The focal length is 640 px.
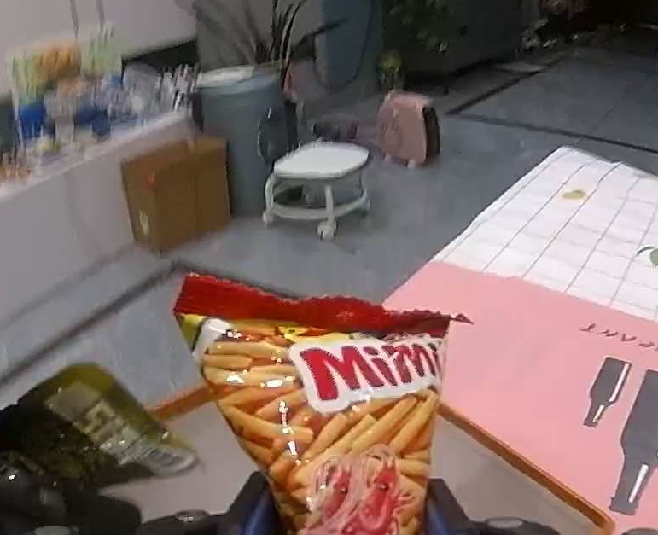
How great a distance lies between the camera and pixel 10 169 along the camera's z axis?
1337 millimetres

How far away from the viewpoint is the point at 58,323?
4.124 ft

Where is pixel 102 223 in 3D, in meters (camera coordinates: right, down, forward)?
(-0.550, -0.115, 1.470)

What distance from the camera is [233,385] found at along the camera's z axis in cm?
10.9

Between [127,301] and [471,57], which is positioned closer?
[127,301]

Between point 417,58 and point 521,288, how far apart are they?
7.776ft

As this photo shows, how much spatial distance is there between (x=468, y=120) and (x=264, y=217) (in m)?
1.106

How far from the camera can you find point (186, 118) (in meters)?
1.625

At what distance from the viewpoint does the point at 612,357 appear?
1.448ft

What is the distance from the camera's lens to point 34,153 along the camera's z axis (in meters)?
1.399

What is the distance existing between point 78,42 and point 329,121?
1023mm

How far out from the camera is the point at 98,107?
1513mm

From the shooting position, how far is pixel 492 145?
2044mm

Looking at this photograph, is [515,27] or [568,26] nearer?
[515,27]

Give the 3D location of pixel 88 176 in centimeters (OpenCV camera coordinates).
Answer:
(-56.8, -22.6, 141.1)

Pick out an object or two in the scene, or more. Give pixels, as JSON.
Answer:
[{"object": "box", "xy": [540, 491]}]

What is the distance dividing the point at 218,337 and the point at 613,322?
45.0 centimetres

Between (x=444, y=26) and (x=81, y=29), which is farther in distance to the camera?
(x=444, y=26)
